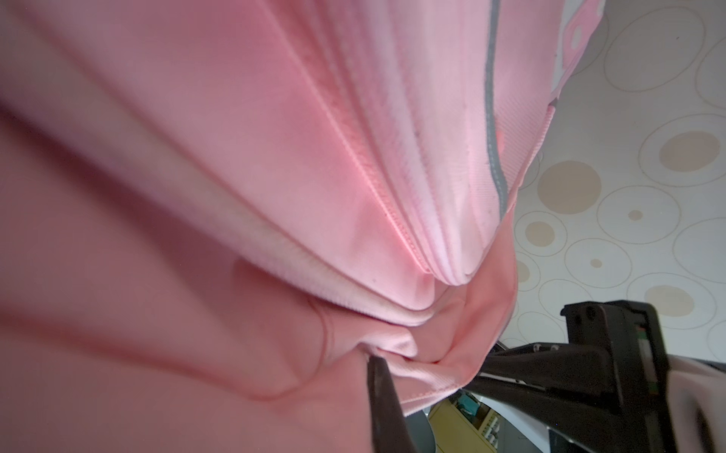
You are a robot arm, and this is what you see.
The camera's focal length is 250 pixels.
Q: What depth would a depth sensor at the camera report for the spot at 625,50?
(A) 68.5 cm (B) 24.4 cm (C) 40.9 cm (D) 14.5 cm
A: (C)
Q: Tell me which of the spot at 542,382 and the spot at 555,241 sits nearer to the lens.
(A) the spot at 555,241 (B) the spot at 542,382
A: (B)
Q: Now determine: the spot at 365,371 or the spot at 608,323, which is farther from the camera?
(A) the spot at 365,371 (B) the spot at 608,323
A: (B)
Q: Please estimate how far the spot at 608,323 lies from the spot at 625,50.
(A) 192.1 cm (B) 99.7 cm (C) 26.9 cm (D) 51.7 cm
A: (D)
